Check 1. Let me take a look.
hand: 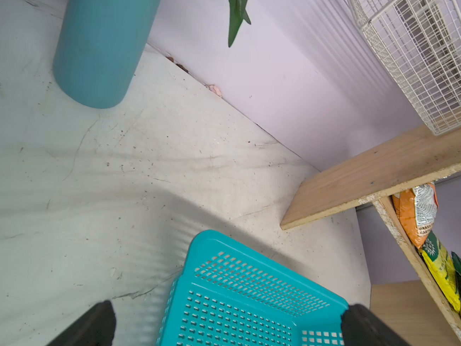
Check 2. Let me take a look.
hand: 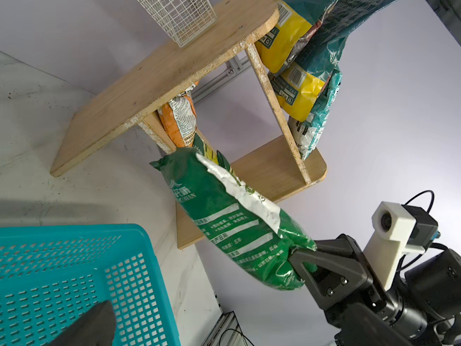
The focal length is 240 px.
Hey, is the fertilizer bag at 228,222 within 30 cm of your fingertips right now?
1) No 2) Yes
2)
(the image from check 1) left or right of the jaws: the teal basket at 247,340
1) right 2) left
1)
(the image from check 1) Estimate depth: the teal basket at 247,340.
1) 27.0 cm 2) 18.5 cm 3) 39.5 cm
3)
